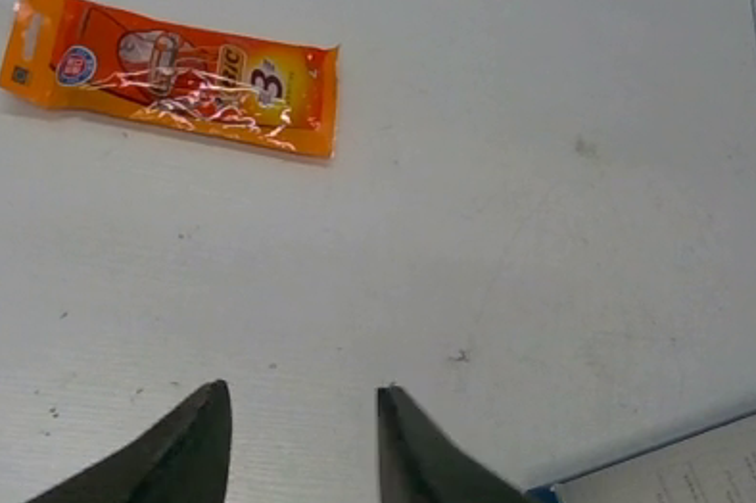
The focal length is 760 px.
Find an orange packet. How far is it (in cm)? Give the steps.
Position in the image: (77, 52)
Edge pixels: (10, 35), (335, 112)
Size in the image = √((335 - 10)² + (112 - 35)²) = 334 px
Physical size ≈ 18.3 cm
Depth = focal length × physical size / size in the image = 760 × 18.3 / 334 = 41.6 cm
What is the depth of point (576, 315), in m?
0.45
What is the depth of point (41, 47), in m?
0.41
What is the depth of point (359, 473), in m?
0.40
